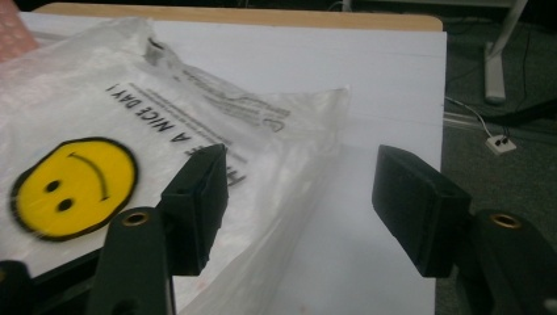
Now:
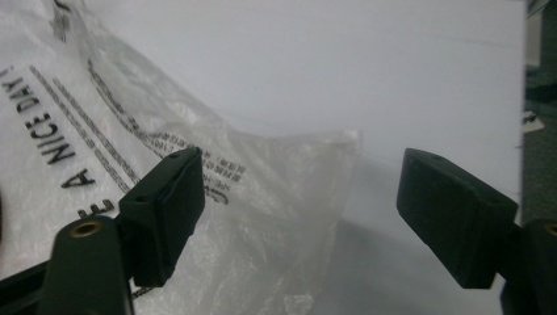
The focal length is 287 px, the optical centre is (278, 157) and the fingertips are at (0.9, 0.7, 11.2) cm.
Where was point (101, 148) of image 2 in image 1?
[190, 122]
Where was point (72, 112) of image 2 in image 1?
[165, 105]
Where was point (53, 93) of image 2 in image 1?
[149, 97]
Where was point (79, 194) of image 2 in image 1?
[183, 144]
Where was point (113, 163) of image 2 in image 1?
[200, 129]
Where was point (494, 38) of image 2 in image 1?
[428, 53]
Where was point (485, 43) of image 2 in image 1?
[423, 55]
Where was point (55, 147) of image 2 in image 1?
[160, 123]
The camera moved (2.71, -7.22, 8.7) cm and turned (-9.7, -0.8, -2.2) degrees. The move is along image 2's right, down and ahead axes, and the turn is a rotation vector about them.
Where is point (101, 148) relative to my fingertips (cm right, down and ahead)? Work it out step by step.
Same point in image 1: (190, 122)
Lens distortion: small
Without the rotation = (190, 122) rotated by (9.7, 0.8, 2.2) degrees = (194, 68)
Parallax in x = 194 - 101 = 93 px
Pixels from centre = 194 - 278 = -84 px
Depth = (focal length * move right - pixels from centre * move ahead) / parallax = (287 * 2.71 - (-84) * 8.7) / 93 = (777.77 - (-730.8)) / 93 = 1508.57 / 93 = 16.2 cm
Right of the camera = (x - centre x) * depth / focal length = (101 - 278) * 16.2 / 287 = -10.0 cm
Down from the camera = (y - centre y) * depth / focal length = (148 - 157) * 16.2 / 287 = -0.5 cm
From the fingertips = (right, down, depth) - fingertips = (-10.0, -0.5, 16.2) - (0.9, 0.7, 11.2) = (-10.9, -1.2, 5.0) cm
Between the fingers? no
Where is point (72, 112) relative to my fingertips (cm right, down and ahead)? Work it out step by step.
Same point in image 1: (165, 105)
Lens distortion: small
Without the rotation = (165, 105) rotated by (9.7, 0.8, 2.2) degrees = (167, 49)
Parallax in x = 167 - 72 = 95 px
Pixels from centre = 167 - 278 = -111 px
Depth = (focal length * move right - pixels from centre * move ahead) / parallax = (287 * 2.71 - (-111) * 8.7) / 95 = (777.77 - (-965.7)) / 95 = 1743.47 / 95 = 18.4 cm
Right of the camera = (x - centre x) * depth / focal length = (72 - 278) * 18.4 / 287 = -13.2 cm
Down from the camera = (y - centre y) * depth / focal length = (112 - 157) * 18.4 / 287 = -2.9 cm
From the fingertips = (right, down, depth) - fingertips = (-13.2, -2.9, 18.4) - (0.9, 0.7, 11.2) = (-14.1, -3.6, 7.2) cm
Between the fingers? no
